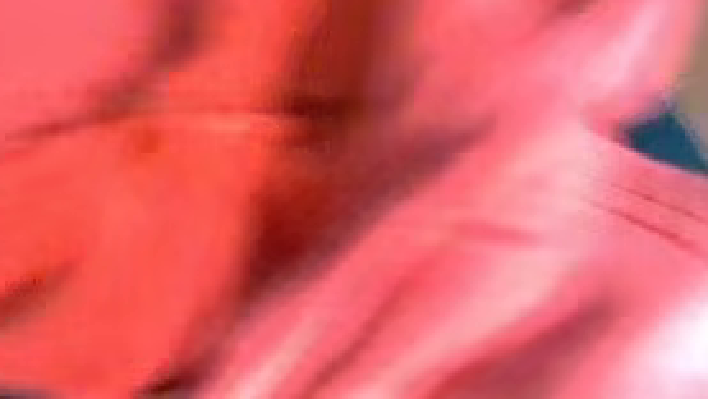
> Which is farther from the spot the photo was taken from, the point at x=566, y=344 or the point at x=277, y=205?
point at x=277, y=205
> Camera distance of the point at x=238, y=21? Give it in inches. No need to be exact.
9
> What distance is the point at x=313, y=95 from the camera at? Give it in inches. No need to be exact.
9
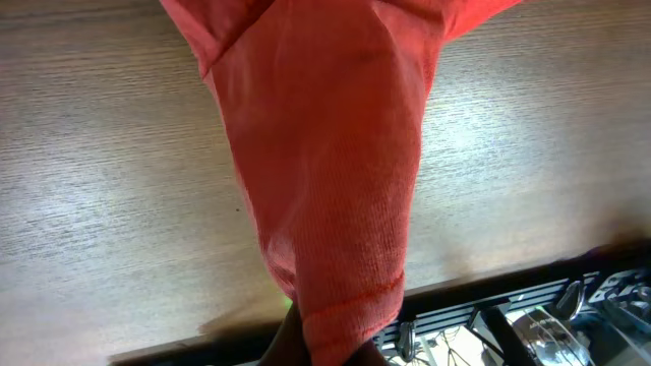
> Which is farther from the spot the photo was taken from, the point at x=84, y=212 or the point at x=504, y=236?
point at x=504, y=236
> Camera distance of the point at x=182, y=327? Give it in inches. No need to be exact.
13
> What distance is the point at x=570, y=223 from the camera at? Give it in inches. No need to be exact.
14
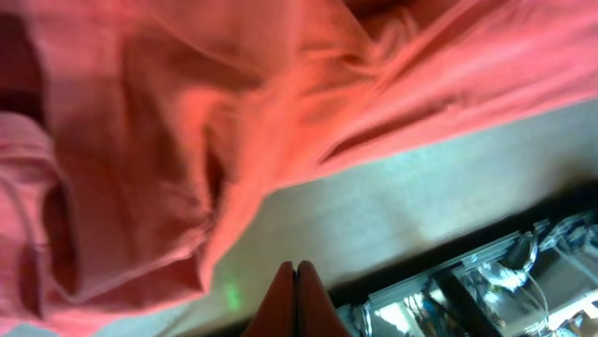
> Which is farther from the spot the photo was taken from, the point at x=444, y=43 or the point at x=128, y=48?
point at x=444, y=43
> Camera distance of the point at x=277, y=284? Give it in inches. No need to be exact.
3
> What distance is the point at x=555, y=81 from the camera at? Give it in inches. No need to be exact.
8
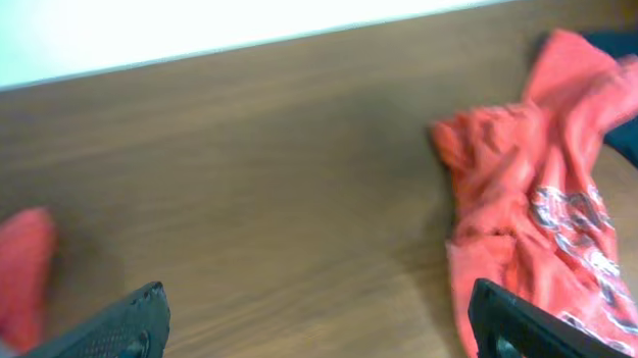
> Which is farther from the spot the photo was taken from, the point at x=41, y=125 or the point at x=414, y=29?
point at x=414, y=29
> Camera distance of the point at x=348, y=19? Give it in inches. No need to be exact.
22
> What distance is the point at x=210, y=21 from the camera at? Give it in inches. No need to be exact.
19
